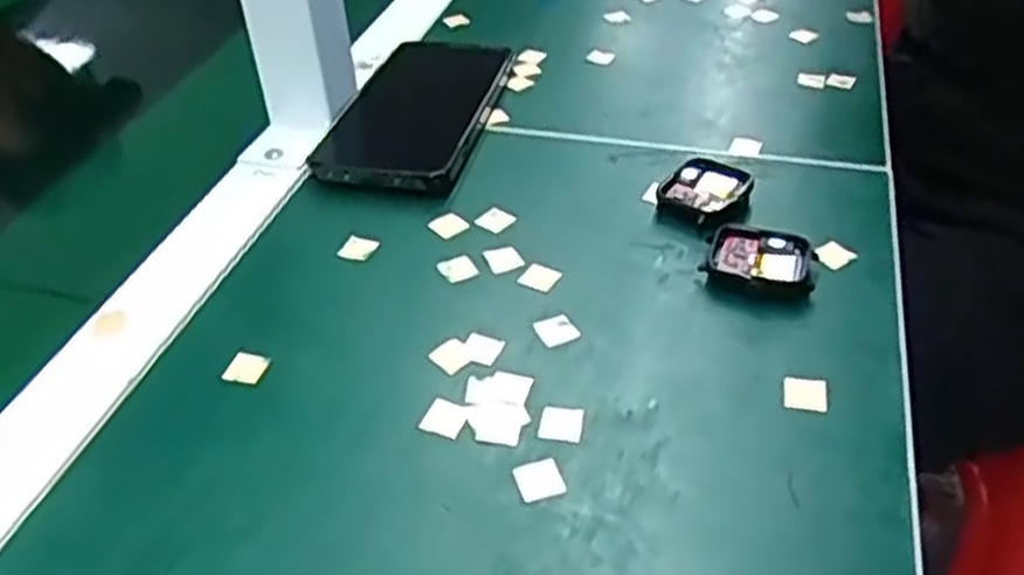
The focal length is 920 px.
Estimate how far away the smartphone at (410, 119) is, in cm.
52.7
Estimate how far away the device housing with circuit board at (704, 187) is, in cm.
45.3
